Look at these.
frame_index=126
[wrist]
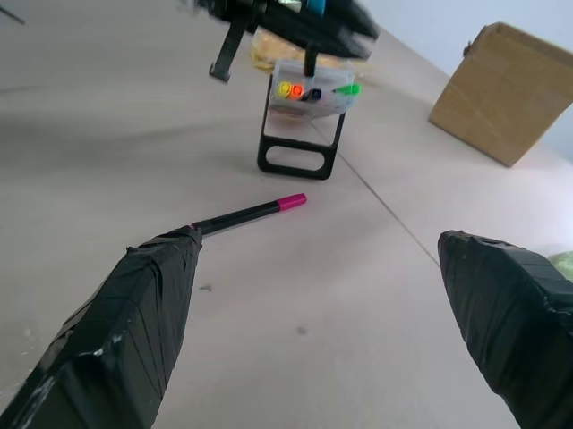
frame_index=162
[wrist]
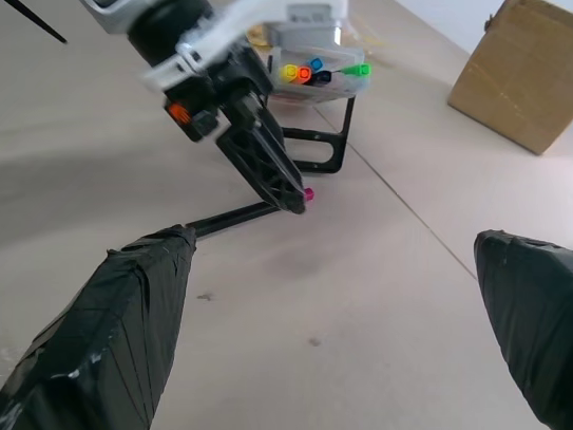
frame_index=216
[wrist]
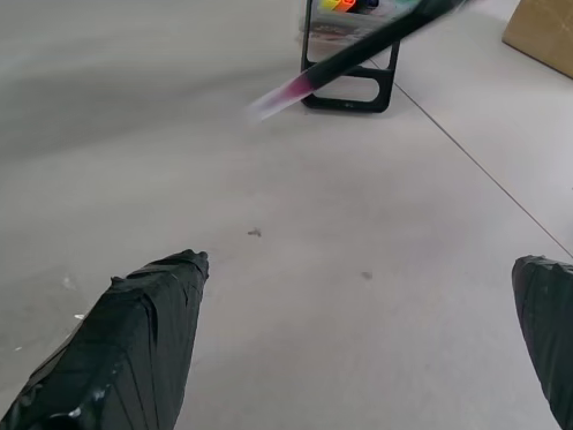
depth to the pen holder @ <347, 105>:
34.6 cm.
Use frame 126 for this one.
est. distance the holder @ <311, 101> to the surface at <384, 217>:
12.3 cm.
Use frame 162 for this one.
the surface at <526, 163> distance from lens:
44.5 cm.
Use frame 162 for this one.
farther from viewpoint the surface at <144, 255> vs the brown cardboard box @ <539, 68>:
The brown cardboard box @ <539, 68>.
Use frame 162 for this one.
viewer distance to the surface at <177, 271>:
9.1 cm.
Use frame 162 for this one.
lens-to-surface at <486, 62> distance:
46.6 cm.
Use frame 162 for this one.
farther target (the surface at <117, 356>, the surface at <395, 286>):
The surface at <395, 286>.
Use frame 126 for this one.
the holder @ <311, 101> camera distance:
28.8 cm.
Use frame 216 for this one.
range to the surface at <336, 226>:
27.1 cm.
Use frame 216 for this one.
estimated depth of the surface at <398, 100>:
37.8 cm.
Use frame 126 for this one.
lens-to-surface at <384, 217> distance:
32.3 cm.
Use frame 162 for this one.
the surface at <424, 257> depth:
30.5 cm.
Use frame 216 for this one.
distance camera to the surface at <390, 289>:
24.4 cm.
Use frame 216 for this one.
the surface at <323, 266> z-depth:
24.9 cm.
